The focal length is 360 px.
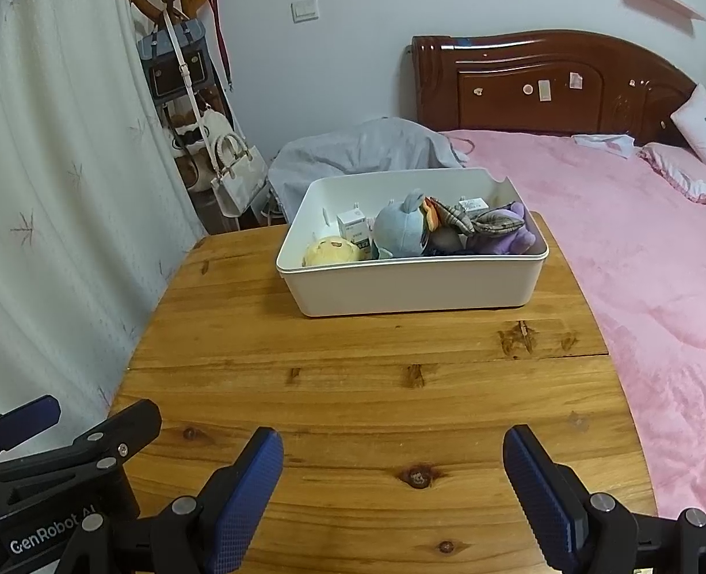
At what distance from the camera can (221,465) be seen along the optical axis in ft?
1.047

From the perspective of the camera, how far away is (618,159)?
1.003 m

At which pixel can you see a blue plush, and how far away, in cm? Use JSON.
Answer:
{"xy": [401, 230], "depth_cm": 39.9}

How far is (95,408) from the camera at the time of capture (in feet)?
1.647

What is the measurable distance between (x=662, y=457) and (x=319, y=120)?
1419mm

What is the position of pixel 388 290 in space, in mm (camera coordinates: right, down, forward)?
(41, 4, 405)

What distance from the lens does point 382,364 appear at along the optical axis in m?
0.383

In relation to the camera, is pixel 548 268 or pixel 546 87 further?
pixel 546 87

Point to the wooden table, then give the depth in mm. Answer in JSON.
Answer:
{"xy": [366, 403], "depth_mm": 349}

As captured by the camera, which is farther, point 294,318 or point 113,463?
point 294,318

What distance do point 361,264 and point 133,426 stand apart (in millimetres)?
290

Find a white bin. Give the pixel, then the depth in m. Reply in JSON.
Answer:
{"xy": [418, 291], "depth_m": 0.401}

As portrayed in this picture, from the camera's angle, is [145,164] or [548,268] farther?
[145,164]

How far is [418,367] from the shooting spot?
1.218 feet

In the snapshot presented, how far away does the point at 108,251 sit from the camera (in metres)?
0.571

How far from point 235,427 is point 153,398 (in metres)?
0.147

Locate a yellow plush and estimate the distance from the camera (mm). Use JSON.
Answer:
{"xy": [332, 251], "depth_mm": 459}

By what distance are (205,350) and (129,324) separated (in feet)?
1.210

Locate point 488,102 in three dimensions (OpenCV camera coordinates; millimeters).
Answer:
(465, -693, 1104)

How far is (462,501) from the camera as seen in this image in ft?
0.833

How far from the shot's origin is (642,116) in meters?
1.034

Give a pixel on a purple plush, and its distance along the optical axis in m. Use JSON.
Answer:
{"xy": [504, 239], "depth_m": 0.395}
